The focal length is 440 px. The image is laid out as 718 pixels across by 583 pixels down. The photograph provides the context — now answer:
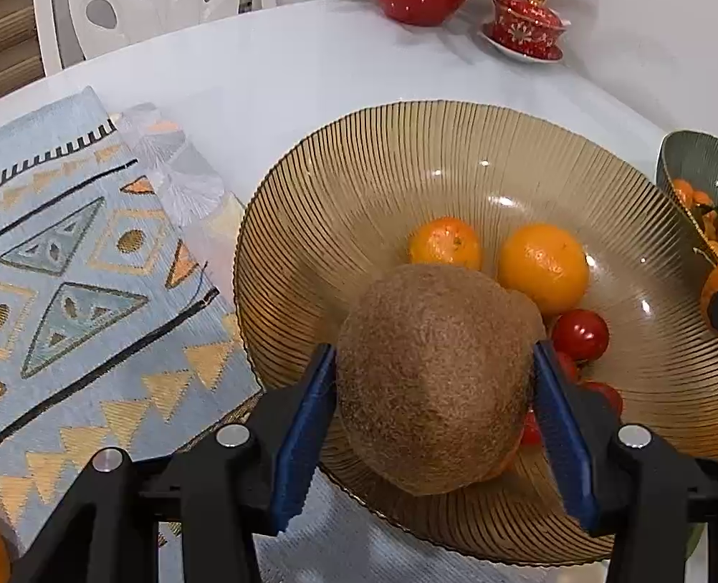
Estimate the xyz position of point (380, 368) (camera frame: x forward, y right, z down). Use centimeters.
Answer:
(9.9, 0.5, 1.7)

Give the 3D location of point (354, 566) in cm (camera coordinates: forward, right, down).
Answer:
(15.6, -0.6, 11.3)

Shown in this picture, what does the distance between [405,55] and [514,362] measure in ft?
1.51

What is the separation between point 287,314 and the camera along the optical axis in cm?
20.7

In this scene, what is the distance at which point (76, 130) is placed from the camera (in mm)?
300

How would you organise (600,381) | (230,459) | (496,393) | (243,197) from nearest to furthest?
(230,459), (496,393), (600,381), (243,197)

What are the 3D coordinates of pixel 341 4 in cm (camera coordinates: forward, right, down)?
(54.7, -4.0, -41.2)

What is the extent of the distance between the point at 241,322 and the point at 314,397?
70 millimetres

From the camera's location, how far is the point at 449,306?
101 millimetres

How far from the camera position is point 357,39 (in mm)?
473

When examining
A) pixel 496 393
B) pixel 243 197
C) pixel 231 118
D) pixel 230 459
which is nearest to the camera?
pixel 230 459

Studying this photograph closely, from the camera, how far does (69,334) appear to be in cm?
19.9

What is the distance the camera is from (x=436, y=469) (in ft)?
0.32

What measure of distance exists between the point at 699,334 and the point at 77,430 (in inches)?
13.25

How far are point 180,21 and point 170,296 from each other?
49.3cm

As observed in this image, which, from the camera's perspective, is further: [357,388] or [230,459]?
[357,388]

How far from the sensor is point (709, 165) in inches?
12.89

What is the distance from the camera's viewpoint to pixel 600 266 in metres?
0.27

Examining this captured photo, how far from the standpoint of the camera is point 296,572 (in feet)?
0.50

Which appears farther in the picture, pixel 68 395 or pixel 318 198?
pixel 318 198

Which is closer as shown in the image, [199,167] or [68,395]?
[68,395]

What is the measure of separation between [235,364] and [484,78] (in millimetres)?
424

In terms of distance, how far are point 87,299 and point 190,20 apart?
19.49 inches
